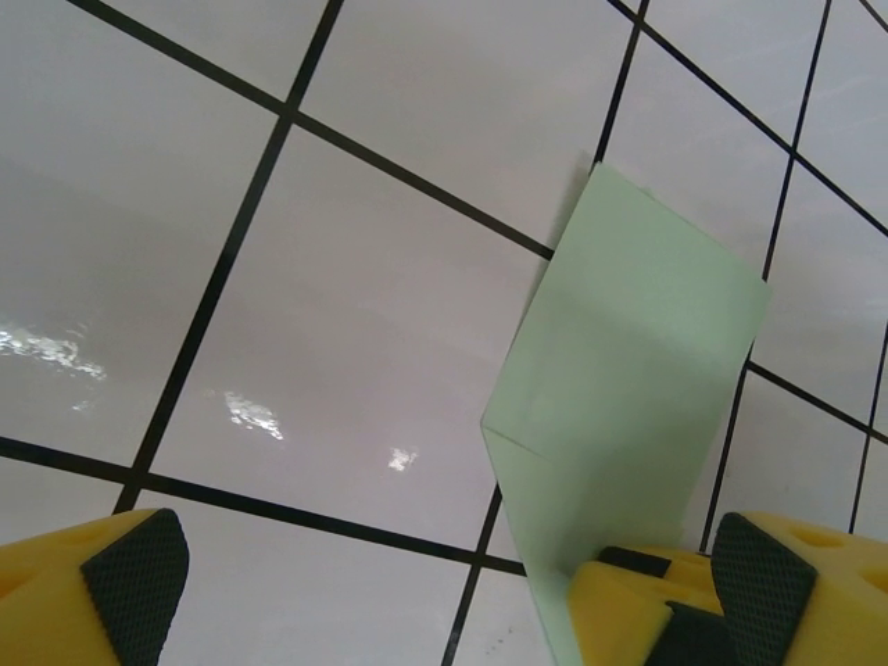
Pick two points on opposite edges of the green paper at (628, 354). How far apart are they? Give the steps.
True size: about 14.8 cm
Edges: (534, 597), (681, 219)
Size in pixels = sqrt((681 - 534)^2 + (597 - 219)^2) = 406 px
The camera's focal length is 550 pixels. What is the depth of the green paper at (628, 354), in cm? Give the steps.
Depth = focal length * true size / size in pixels = 550 * 14.8 / 406 = 20.0 cm
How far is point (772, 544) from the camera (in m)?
0.078
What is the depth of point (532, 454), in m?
0.179
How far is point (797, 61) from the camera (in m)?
0.247
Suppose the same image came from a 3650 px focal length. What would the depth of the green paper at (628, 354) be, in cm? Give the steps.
Depth = focal length * true size / size in pixels = 3650 * 14.8 / 406 = 133.1 cm
